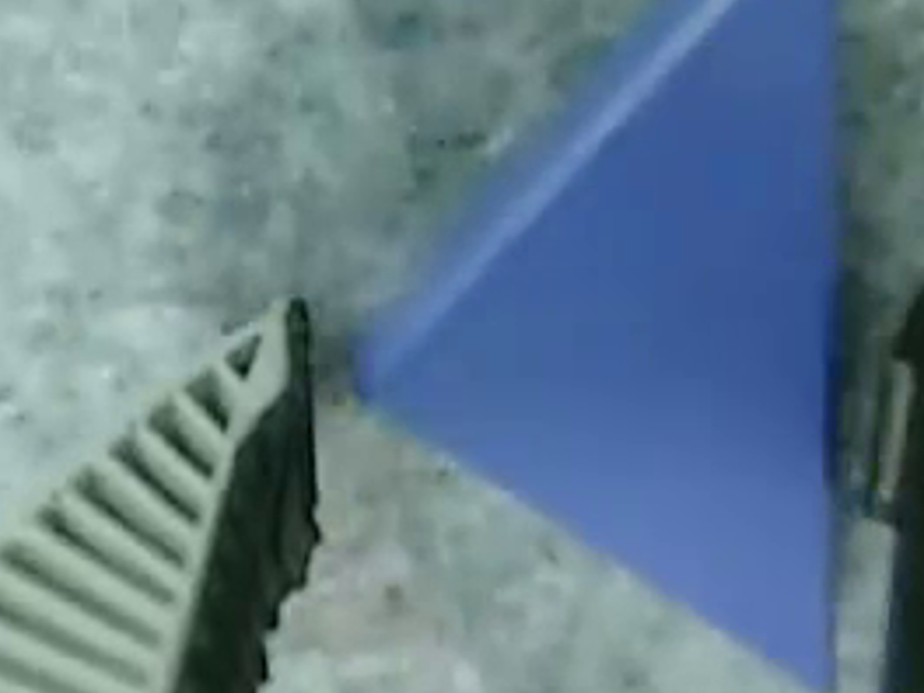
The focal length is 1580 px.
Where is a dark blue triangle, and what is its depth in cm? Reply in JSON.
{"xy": [663, 299], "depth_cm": 11.2}
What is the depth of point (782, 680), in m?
0.14
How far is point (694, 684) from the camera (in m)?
0.14
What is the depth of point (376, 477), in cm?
12.8
